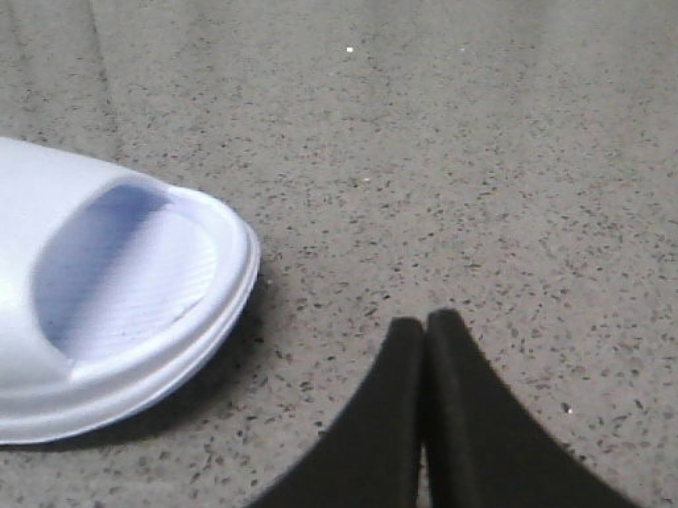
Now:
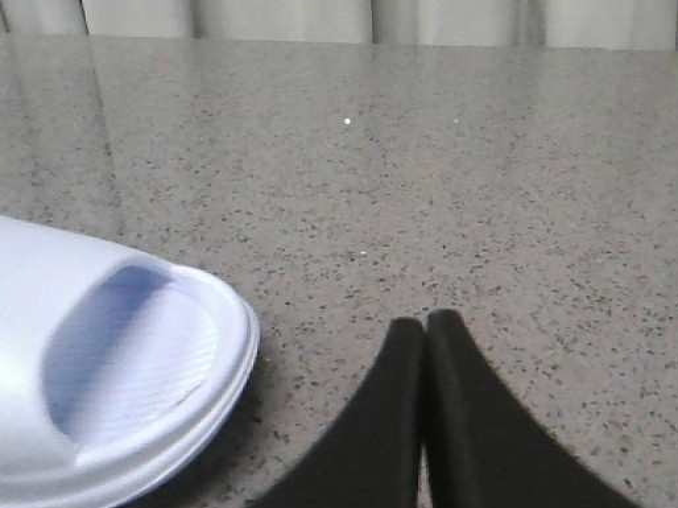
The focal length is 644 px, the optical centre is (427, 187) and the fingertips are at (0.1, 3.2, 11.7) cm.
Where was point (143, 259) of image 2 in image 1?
[137, 179]
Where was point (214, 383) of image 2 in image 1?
[212, 301]
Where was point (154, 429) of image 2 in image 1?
[151, 345]
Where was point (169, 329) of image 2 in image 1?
[167, 249]
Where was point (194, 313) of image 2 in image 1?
[193, 234]
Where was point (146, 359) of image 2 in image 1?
[144, 279]
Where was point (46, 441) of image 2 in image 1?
[39, 356]
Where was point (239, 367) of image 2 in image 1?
[239, 286]
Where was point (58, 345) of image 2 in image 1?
[52, 263]
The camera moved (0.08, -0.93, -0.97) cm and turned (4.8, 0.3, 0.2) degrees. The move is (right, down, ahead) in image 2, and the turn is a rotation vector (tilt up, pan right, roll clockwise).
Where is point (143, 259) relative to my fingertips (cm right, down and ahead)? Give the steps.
Same point in image 1: (137, 179)
Lens distortion: small
Corrected for the turn = (137, 179) rotated by (-4.8, -0.3, -0.2) degrees = (132, 234)
Disparity in y = 234 - 259 = -25 px
Pixels from centre = 234 - 187 = 47 px
Depth = (focal length · move down - pixels from centre · move ahead) / disparity = (644 · (-0.93) - 47 · (-0.97)) / (-25) = (-598.92 - (-45.59)) / (-25) = -553.33 / (-25) = 22.1 cm
Right of the camera = (x - centre x) · depth / focal length = (143 - 427) · 22.1 / 644 = -9.7 cm
Down from the camera = (y - centre y) · depth / focal length = (259 - 187) · 22.1 / 644 = 2.5 cm
From the fingertips = (right, down, depth) - fingertips = (-9.7, 2.5, 22.1) - (0.1, 3.2, 11.7) = (-9.8, -0.7, 10.4) cm
If I closed now, would that point be between the fingertips? no
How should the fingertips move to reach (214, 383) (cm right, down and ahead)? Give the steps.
Same point in image 1: (212, 301)
Lens distortion: small
Corrected for the turn = (212, 301) rotated by (-4.8, -0.3, -0.2) degrees = (205, 359)
Disparity in y = 359 - 383 = -24 px
Pixels from centre = 359 - 187 = 172 px
Depth = (focal length · move down - pixels from centre · move ahead) / disparity = (644 · (-0.93) - 172 · (-0.97)) / (-24) = (-598.92 - (-166.84)) / (-24) = -432.08 / (-24) = 18.0 cm
Right of the camera = (x - centre x) · depth / focal length = (214 - 427) · 18.0 / 644 = -6.0 cm
Down from the camera = (y - centre y) · depth / focal length = (383 - 187) · 18.0 / 644 = 5.5 cm
From the fingertips = (right, down, depth) - fingertips = (-6.0, 5.5, 18.0) - (0.1, 3.2, 11.7) = (-6.1, 2.3, 6.3) cm
If I closed now, would that point be between the fingertips? no
